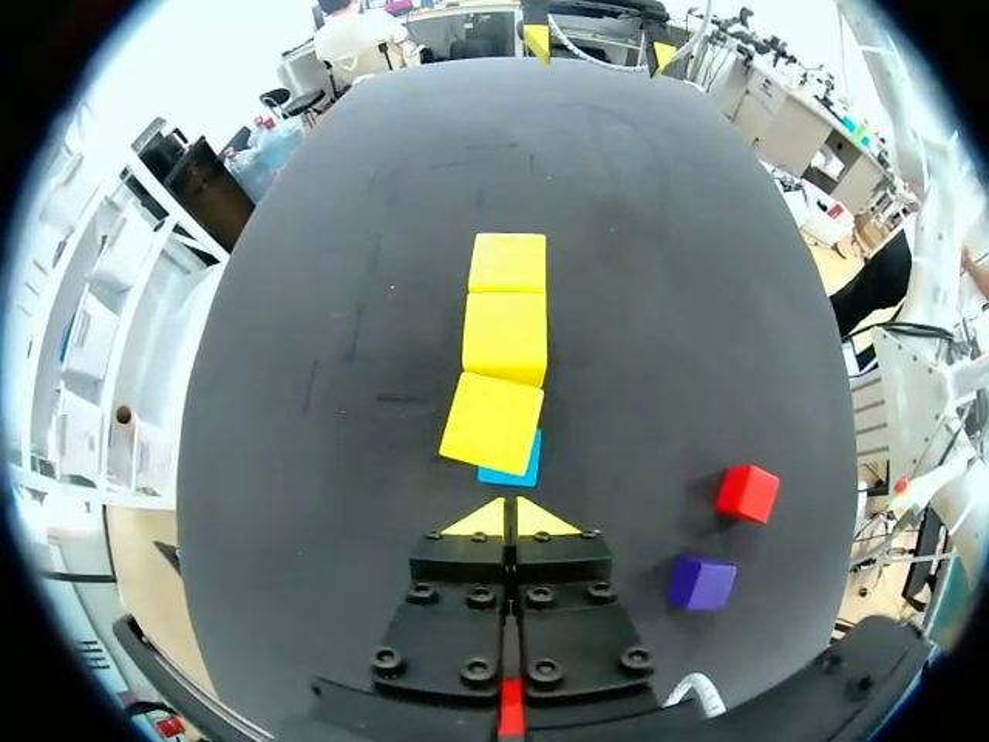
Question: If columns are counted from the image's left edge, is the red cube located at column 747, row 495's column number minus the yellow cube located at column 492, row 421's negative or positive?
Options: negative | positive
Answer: positive

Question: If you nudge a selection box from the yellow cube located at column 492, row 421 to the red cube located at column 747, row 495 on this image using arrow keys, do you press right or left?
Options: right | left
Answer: right

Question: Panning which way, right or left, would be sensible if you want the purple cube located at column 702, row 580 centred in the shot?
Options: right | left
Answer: right

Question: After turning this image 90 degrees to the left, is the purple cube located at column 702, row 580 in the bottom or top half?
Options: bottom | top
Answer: top

